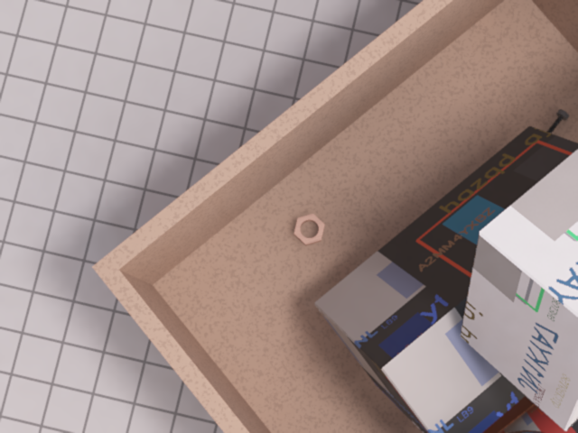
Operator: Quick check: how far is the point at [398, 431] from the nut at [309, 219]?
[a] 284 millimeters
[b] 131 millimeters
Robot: [b]
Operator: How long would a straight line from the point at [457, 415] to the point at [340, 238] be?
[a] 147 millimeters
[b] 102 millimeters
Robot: [a]
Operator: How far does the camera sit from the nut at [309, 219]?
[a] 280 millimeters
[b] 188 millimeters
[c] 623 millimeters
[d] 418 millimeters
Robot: [c]
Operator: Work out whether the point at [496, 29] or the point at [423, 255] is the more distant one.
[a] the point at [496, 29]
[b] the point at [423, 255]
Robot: [a]
